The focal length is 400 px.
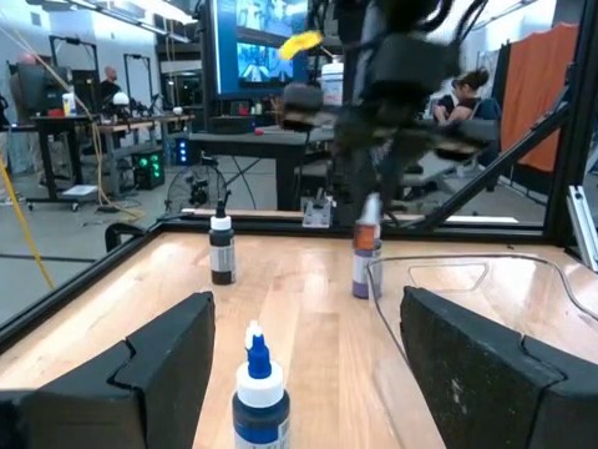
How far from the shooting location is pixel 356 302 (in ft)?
1.693

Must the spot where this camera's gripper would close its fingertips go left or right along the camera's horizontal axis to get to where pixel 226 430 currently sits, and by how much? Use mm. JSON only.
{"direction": "left", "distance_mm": 59}

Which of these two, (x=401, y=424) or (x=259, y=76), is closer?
(x=401, y=424)

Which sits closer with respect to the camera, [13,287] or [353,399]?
[353,399]

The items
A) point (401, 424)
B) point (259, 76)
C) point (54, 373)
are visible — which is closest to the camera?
point (401, 424)

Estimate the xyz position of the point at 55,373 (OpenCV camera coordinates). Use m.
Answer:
(-0.231, 0.141, 0.361)

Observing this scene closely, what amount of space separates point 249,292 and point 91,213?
3.588 meters

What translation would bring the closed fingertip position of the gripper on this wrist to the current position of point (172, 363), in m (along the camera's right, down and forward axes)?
(-0.024, 0.005, -0.039)

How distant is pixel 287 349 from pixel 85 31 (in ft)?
18.637

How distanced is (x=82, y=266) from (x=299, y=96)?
2.599 m

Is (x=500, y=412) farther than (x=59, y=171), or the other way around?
(x=59, y=171)

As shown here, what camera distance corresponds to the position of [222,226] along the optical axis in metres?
0.531

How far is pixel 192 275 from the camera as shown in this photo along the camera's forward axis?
58.5cm

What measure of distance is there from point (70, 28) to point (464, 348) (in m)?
5.925

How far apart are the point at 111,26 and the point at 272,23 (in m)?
4.519

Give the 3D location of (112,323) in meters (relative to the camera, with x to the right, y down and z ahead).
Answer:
(-0.217, 0.115, 0.451)

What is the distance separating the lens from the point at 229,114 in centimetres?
125.9

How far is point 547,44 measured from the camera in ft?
10.745

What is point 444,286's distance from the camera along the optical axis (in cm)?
56.3

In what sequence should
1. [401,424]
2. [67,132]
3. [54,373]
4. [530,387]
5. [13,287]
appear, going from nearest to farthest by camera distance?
1. [530,387]
2. [401,424]
3. [54,373]
4. [13,287]
5. [67,132]

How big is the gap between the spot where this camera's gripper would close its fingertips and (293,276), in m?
0.481

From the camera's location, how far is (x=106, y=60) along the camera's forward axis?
15.975 feet

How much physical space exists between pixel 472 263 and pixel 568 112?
0.939ft

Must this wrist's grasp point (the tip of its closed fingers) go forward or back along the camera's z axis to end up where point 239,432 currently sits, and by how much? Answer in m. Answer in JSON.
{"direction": "forward", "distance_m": 0.121}

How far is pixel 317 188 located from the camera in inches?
43.67

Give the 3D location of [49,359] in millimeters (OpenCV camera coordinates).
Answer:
(-251, 136, 382)

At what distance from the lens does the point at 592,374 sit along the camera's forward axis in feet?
0.208
